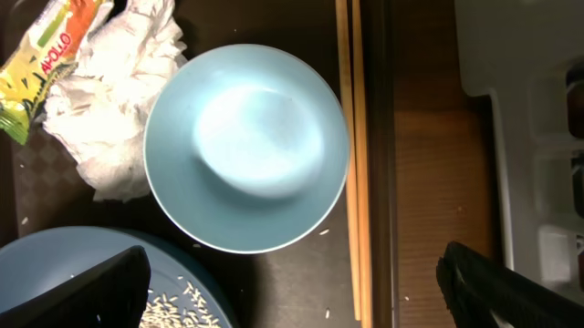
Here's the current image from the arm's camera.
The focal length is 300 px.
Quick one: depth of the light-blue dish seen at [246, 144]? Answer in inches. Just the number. 8.5
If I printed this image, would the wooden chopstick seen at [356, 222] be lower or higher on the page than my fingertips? higher
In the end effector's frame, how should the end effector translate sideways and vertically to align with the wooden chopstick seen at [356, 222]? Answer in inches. right: 1.9, down: 2.2
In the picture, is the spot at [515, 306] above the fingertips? no
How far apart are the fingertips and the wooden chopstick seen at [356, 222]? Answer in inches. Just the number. 5.1
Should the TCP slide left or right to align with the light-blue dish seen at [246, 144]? left
